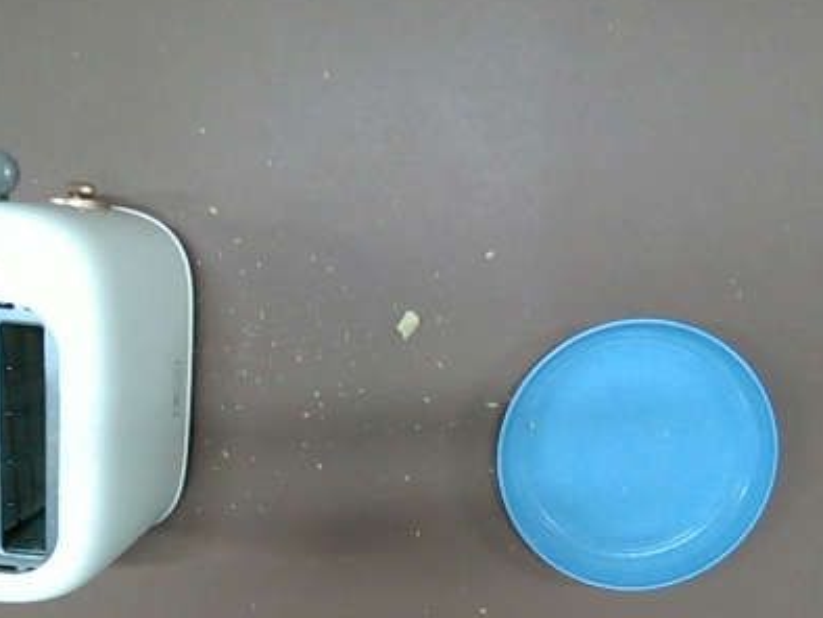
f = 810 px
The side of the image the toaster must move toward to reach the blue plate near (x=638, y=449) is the right.
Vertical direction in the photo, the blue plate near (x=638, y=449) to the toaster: up.
